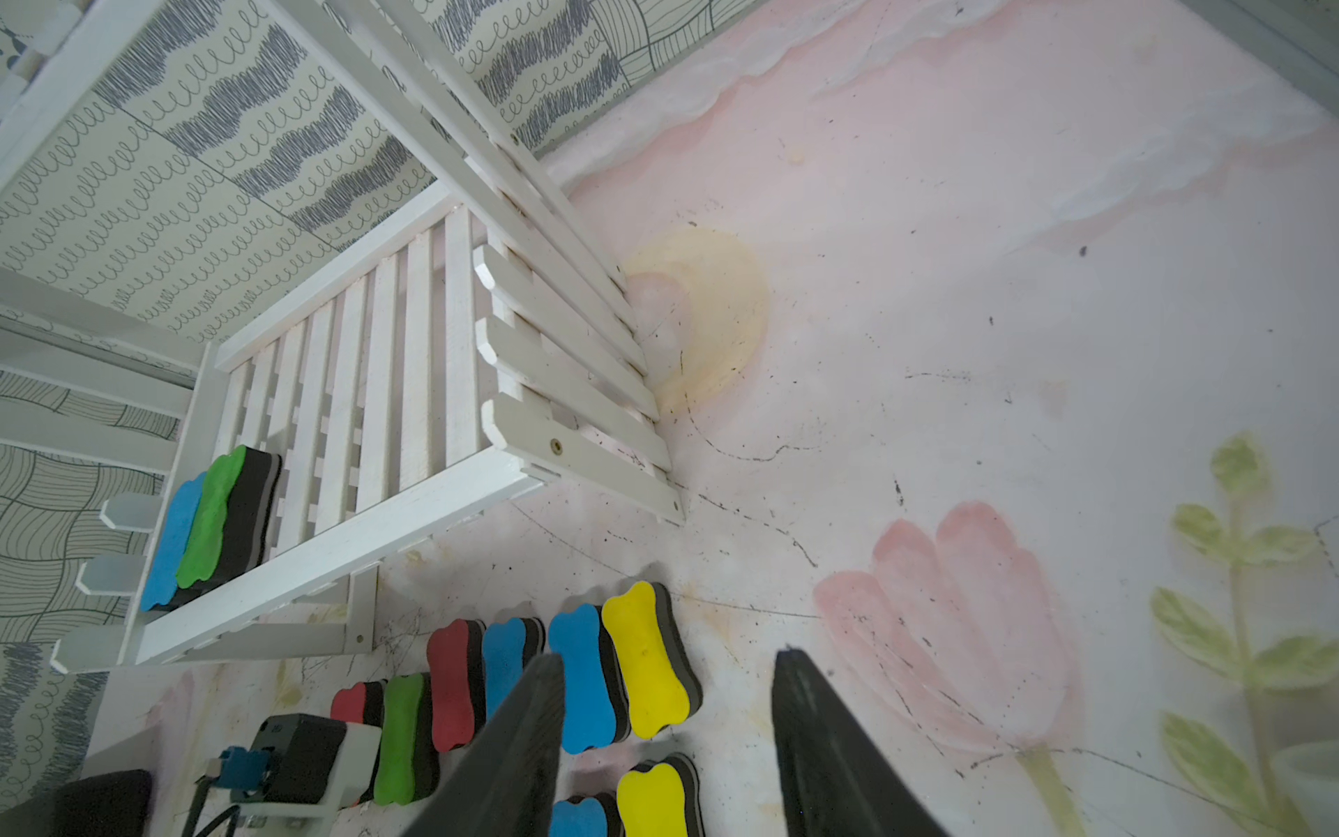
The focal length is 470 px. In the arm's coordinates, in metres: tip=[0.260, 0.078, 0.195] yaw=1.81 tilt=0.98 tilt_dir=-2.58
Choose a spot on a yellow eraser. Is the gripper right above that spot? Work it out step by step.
Yellow eraser: pixel (657, 678)
Where the gripper would land: (815, 663)
Offset right in the image ≈ -0.081 m
Offset up in the image ≈ -0.009 m
Image right, in the arm's axes = (cos(yaw), sin(yaw)) = (cos(1.81), sin(1.81)) = (-0.237, 0.972)
Image up, in the arm's axes = (-sin(yaw), cos(yaw)) = (-0.972, -0.237)
Move = offset right × image right + offset up × image up = -0.081 × (-0.237, 0.972) + (-0.009) × (-0.972, -0.237) = (0.028, -0.077) m
Goal = tip + move = (0.260, 0.078) + (0.028, -0.077) = (0.288, 0.001) m
Length of the move = √(0.028² + (-0.077)²) = 0.082 m
Lined up (within 0.02 m)? 0.082 ≥ 0.02, so no
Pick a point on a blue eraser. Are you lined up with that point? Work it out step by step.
Blue eraser: pixel (579, 640)
Where the gripper would land: (815, 663)
Offset right in the image ≈ -0.136 m
Offset up in the image ≈ 0.008 m
Image right, in the arm's axes = (cos(yaw), sin(yaw)) = (cos(1.81), sin(1.81)) = (-0.237, 0.972)
Image up, in the arm's axes = (-sin(yaw), cos(yaw)) = (-0.972, -0.237)
Move = offset right × image right + offset up × image up = -0.136 × (-0.237, 0.972) + 0.008 × (-0.972, -0.237) = (0.024, -0.134) m
Goal = tip + move = (0.260, 0.078) + (0.024, -0.134) = (0.284, -0.056) m
Length of the move = √(0.024² + (-0.134)²) = 0.136 m
Lined up (within 0.02 m)? 0.136 ≥ 0.02, so no
